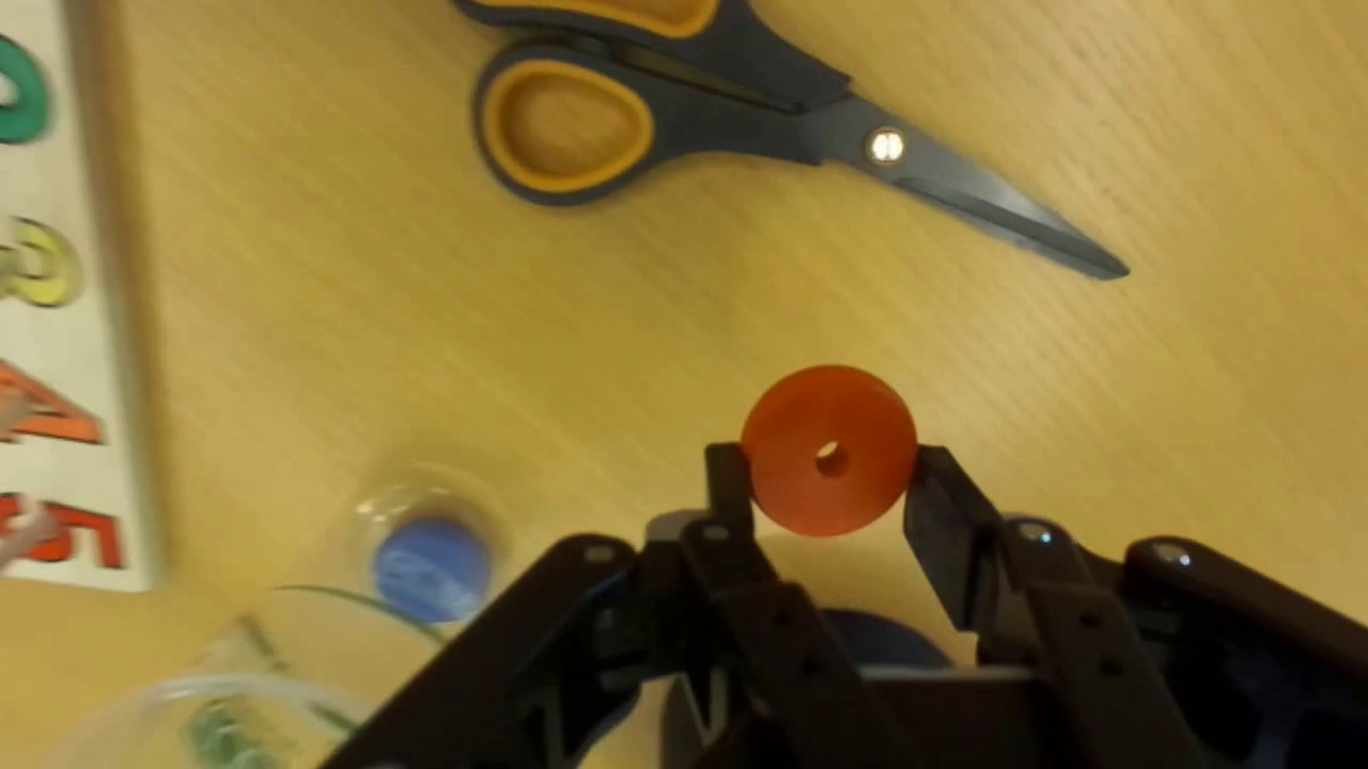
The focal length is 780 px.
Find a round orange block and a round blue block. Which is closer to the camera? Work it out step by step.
Round orange block: at (828, 434), depth ≈ 16.0 cm
Round blue block: at (430, 567), depth ≈ 25.3 cm
Depths: 16.0 < 25.3
Closer to the camera: round orange block
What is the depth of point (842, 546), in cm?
27.1
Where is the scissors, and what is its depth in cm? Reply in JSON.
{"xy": [781, 110], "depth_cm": 20.4}
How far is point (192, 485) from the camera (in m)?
0.258
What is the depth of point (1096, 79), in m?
0.204
